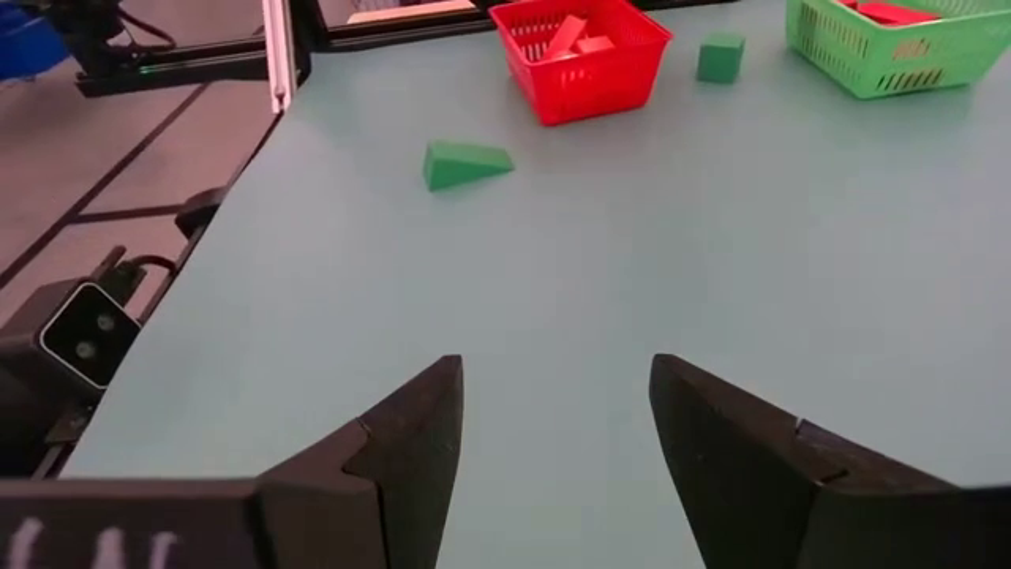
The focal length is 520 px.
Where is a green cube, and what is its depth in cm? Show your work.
Location: (722, 59)
Edges: (717, 83), (723, 33)
Apparent span = sqrt((723 - 717)**2 + (83 - 33)**2) = 50 px
True span ~ 3.9 cm
Depth = focal length * true span / apparent span = 520 * 3.9 / 50 = 40.6 cm
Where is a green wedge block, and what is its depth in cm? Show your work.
Location: (465, 163)
Edges: (423, 169), (503, 148)
Apparent span = sqrt((503 - 423)**2 + (169 - 148)**2) = 83 px
True span ~ 6.0 cm
Depth = focal length * true span / apparent span = 520 * 6.0 / 83 = 37.6 cm
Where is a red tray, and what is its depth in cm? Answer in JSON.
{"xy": [577, 57], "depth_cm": 36.2}
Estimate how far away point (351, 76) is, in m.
0.53
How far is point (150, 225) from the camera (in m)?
1.91
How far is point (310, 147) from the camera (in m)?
0.42
